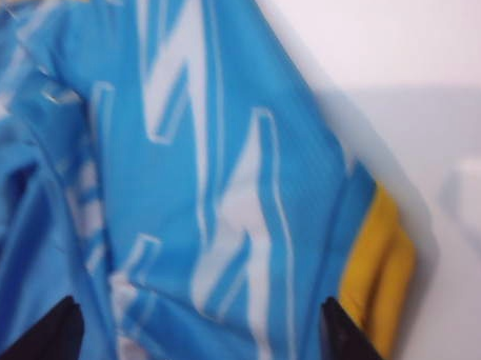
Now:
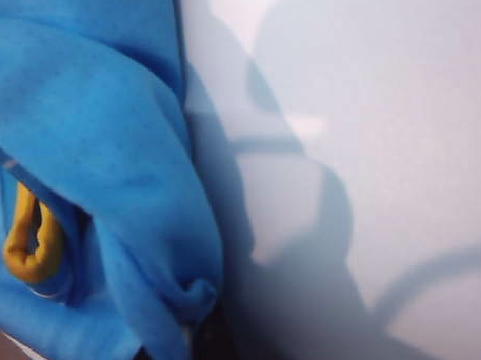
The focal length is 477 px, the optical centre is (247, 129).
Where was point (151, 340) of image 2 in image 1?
on the gripper
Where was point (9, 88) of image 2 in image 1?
out of view
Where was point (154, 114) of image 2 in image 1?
out of view
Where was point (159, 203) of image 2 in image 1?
out of view
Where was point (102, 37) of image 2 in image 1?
out of view
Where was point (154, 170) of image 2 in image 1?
out of view
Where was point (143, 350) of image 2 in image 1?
on the gripper
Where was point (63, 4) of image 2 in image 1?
out of view
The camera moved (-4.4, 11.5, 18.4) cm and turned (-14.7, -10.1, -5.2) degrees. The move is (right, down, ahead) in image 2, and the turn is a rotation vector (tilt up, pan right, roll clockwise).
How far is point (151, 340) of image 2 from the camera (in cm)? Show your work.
Match in image 1: it moves with the camera, so can't triangulate
Depth by eye ≈ 8.6 cm
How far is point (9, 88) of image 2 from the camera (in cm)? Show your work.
Match in image 1: out of view, so can't triangulate
Depth by eye ≈ 10.9 cm
